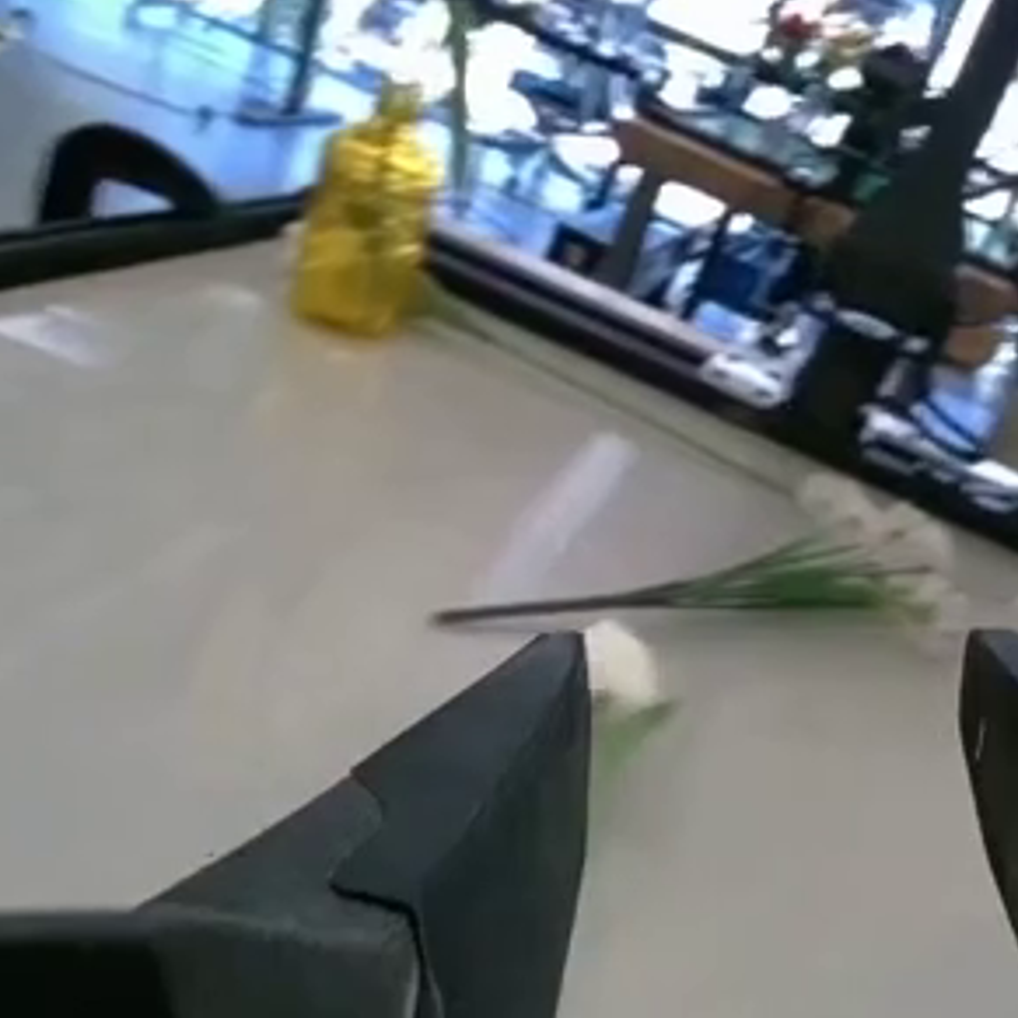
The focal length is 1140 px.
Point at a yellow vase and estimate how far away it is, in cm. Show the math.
Pixel: (362, 264)
Edge pixels: (349, 329), (398, 85)
Size in the image = √((398 − 349)² + (329 − 85)²) = 249 px
Real size ≈ 12.8 cm
Distance from the camera = focal length × real size ÷ size in the image = 1140 × 12.8 ÷ 249 = 58.6 cm
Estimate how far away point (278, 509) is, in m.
0.426
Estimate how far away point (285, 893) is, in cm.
6.1
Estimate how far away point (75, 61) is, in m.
4.001
